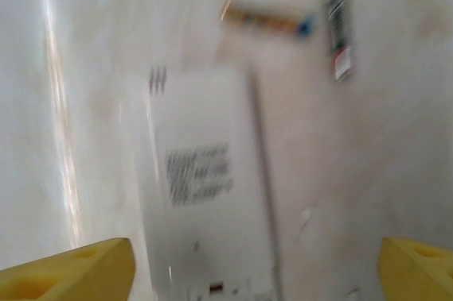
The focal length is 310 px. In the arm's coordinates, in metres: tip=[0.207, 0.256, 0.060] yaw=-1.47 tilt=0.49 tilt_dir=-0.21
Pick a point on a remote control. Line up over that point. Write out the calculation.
Remote control: pixel (211, 196)
Going straight down, the gripper lands at: (240, 219)
Gap right in the image ≈ -0.012 m
Gap up in the image ≈ 0.011 m
Image right, in the arm's axes = (cos(yaw), sin(yaw)) = (cos(-1.47), sin(-1.47)) = (0.101, -0.995)
Image up, in the arm's axes = (-sin(yaw), cos(yaw)) = (0.995, 0.101)
Move = gap right · image right + gap up · image up = -0.012 · (0.101, -0.995) + 0.011 · (0.995, 0.101) = (0.010, 0.013) m
Target = tip + move = (0.207, 0.256) + (0.010, 0.013) = (0.217, 0.269) m
Distance to move = √(0.010² + 0.013²) = 0.016 m
Lined up before moving (within 0.02 m)? 0.016 < 0.02, so yes
